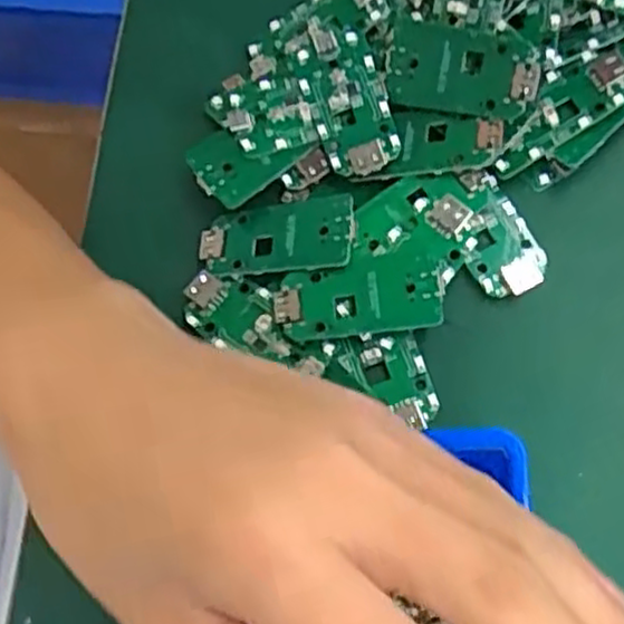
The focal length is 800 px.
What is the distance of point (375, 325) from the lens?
0.297m

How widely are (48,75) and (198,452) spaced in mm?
602

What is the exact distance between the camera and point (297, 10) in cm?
35.1

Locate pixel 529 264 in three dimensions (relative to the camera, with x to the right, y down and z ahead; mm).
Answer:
(85, -19, 305)

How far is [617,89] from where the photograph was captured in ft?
1.001

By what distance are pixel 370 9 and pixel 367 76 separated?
30 millimetres

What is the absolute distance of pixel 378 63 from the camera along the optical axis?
333 mm

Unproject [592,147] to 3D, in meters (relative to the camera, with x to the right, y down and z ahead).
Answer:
(0.110, -0.064, 0.308)

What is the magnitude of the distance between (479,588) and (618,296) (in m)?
0.179

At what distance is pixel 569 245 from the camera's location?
0.307 m

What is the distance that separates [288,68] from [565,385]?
173mm

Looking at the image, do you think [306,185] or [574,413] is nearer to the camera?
[574,413]

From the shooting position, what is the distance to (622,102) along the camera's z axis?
0.305m

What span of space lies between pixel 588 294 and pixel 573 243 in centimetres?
2.2

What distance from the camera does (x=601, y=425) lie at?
0.285 metres

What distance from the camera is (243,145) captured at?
331 mm

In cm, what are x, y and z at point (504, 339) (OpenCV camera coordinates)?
(7.4, 1.1, 30.1)

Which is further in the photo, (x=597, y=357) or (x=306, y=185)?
(x=306, y=185)

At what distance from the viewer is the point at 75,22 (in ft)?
1.965

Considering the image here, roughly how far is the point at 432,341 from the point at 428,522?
149 mm
